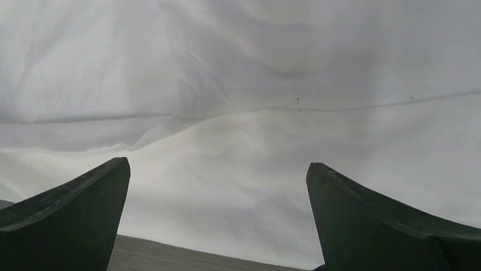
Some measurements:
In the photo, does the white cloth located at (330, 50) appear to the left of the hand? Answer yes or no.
No.

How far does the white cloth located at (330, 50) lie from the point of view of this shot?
17.0 centimeters.

